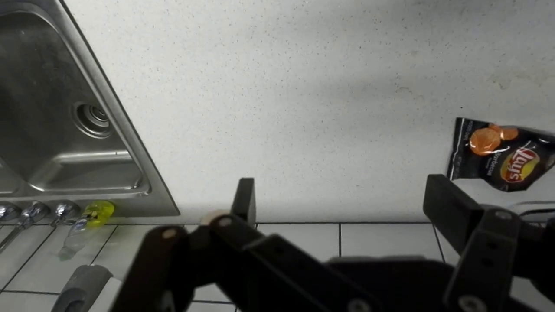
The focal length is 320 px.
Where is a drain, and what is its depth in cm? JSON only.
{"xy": [89, 116], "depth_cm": 84.7}
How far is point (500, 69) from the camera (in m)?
0.477
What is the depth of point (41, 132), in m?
0.846
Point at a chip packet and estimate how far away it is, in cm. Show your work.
Pixel: (504, 154)
Edges: (497, 188), (508, 126)
Span in pixels = √((508 - 497)² + (188 - 126)²) = 63 px
Actual span ≈ 10.8 cm
Distance from the camera = focal length × actual span / span in pixels = 320 × 10.8 / 63 = 54.9 cm
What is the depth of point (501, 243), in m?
0.089
